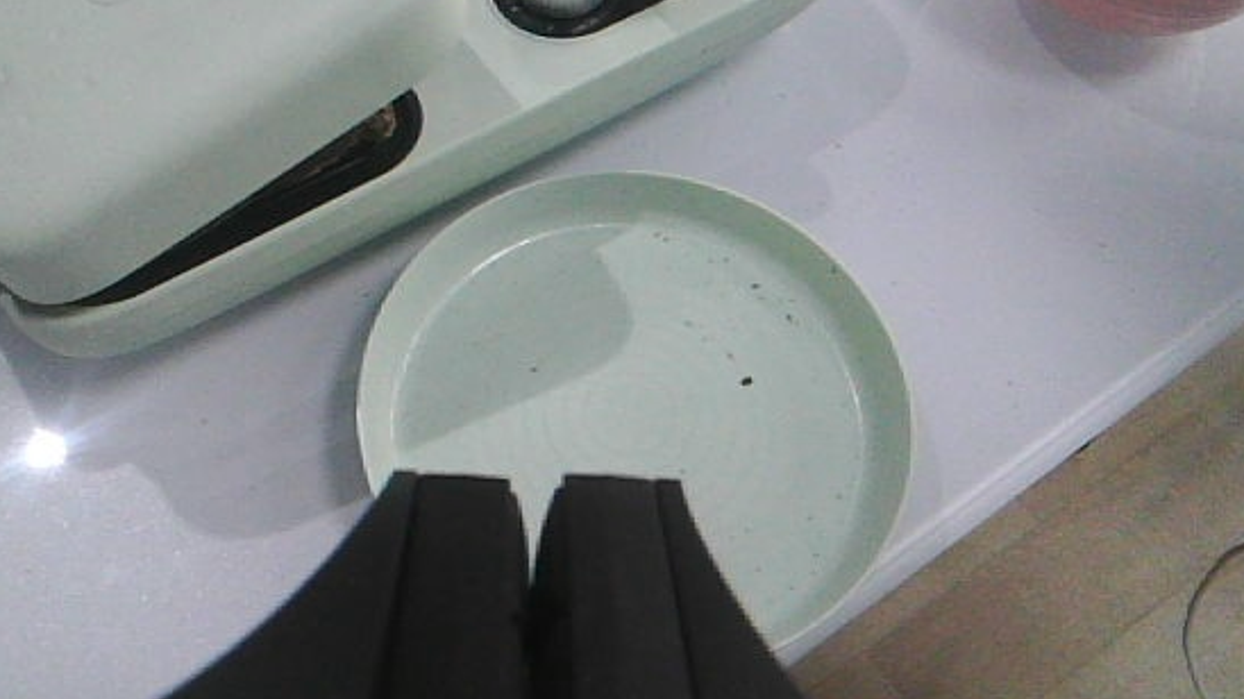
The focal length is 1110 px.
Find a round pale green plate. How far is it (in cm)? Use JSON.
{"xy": [639, 325], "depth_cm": 40.4}
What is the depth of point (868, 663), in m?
1.132
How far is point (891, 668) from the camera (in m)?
1.131
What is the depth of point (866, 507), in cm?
36.6
